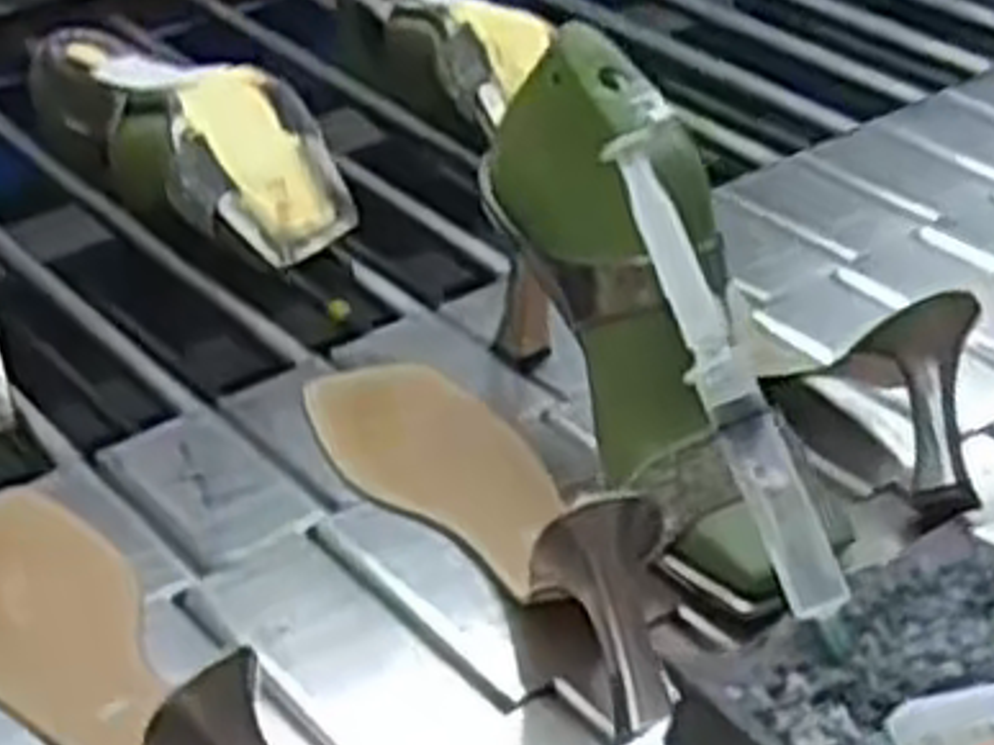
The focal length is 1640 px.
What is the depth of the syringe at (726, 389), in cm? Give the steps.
Opposite edges: (619, 138), (846, 650)
True size ≈ 16.8 cm
Size in the image = √((846 - 619)² + (650 - 138)²) = 560 px
Depth = focal length · true size / size in the image = 1640 · 16.8 / 560 = 49.2 cm
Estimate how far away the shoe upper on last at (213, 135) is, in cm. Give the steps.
Opposite edges: (30, 65), (358, 214)
True size ≈ 19.2 cm
Size in the image = √((358 - 30)² + (214 - 65)²) = 360 px
Depth = focal length · true size / size in the image = 1640 · 19.2 / 360 = 87.5 cm
